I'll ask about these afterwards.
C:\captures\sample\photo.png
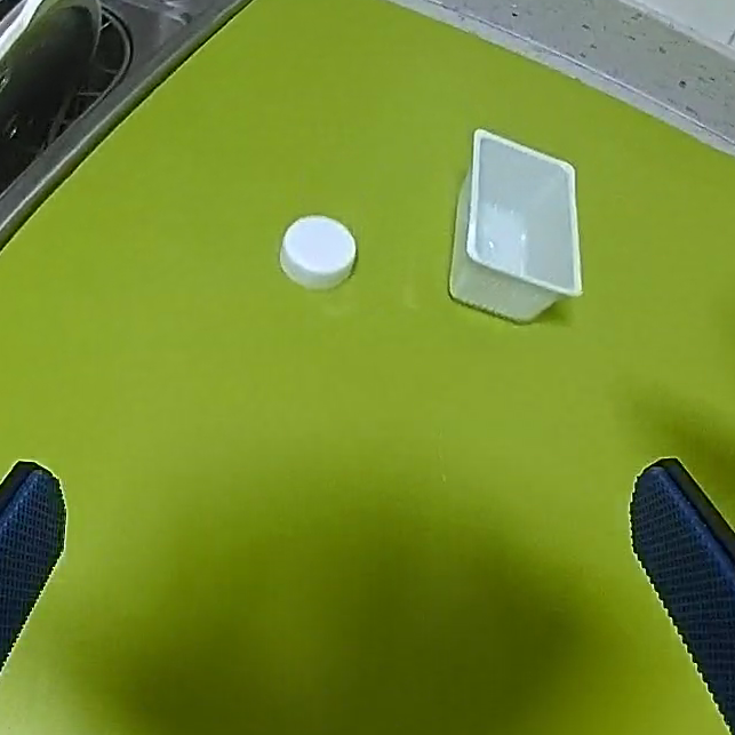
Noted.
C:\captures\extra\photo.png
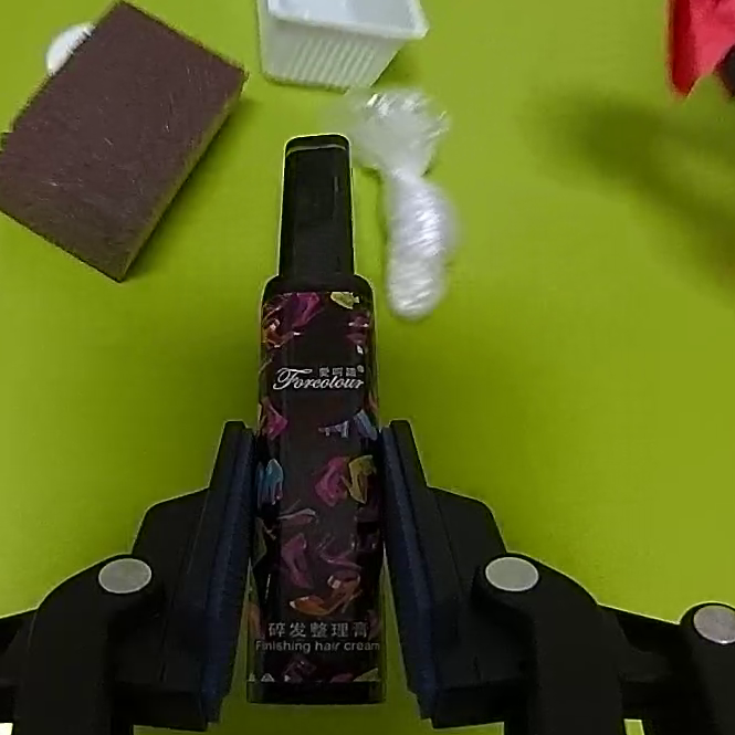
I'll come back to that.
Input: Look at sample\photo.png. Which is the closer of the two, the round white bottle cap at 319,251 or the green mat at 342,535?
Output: the green mat
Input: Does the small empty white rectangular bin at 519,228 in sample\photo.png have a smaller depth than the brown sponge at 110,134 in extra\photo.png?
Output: no
